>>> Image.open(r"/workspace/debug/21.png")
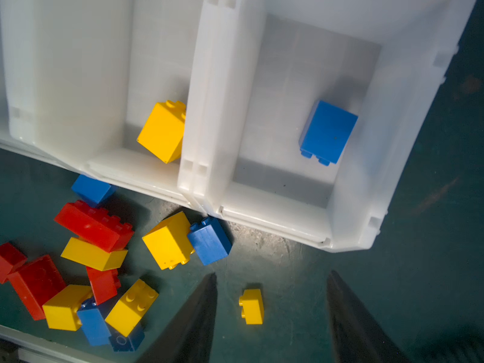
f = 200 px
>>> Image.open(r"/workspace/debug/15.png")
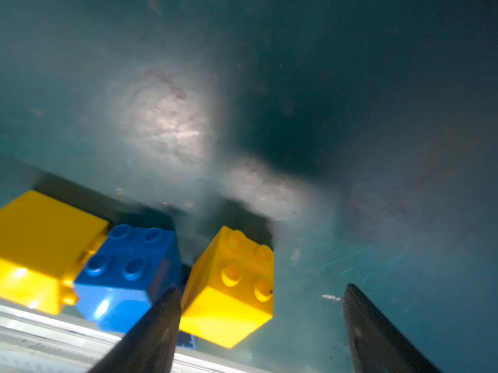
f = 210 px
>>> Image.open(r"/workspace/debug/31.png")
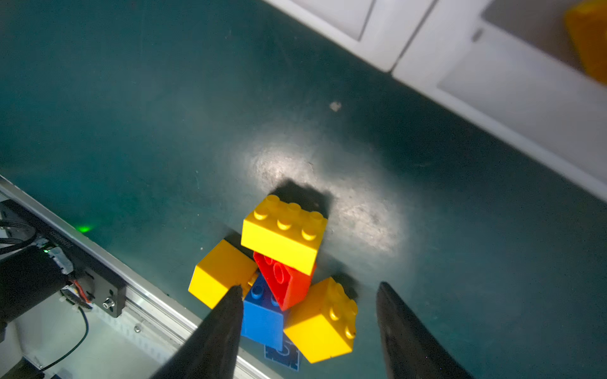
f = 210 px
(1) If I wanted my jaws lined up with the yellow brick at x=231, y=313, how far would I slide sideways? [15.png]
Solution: 9 millimetres left
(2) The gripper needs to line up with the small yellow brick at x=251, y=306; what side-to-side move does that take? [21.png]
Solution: 15 millimetres left
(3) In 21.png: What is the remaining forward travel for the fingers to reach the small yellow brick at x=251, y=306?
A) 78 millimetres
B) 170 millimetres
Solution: A
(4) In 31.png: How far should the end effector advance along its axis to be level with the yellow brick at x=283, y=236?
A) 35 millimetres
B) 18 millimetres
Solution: A
